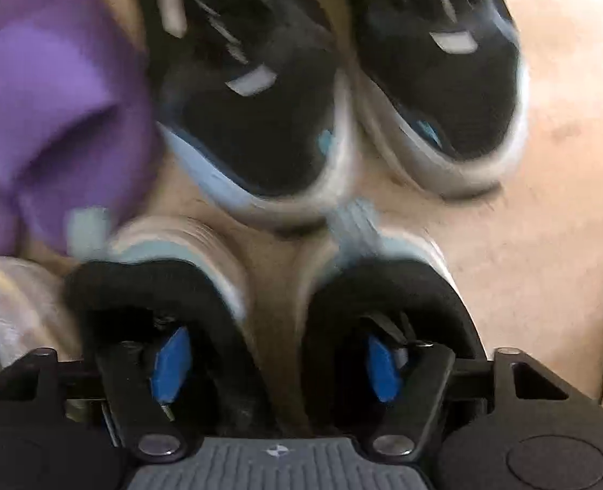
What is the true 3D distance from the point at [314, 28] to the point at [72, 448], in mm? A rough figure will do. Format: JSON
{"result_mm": 168}
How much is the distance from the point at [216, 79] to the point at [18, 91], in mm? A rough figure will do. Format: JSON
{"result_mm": 105}
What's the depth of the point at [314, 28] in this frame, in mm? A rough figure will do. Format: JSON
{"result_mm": 154}
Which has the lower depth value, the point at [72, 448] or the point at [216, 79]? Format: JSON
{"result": "point at [72, 448]"}
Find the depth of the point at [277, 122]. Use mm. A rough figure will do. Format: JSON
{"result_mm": 156}
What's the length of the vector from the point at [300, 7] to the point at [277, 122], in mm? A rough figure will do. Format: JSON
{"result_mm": 54}
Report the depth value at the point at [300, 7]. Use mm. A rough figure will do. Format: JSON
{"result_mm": 150}
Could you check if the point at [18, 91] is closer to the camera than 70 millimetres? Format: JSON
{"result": false}
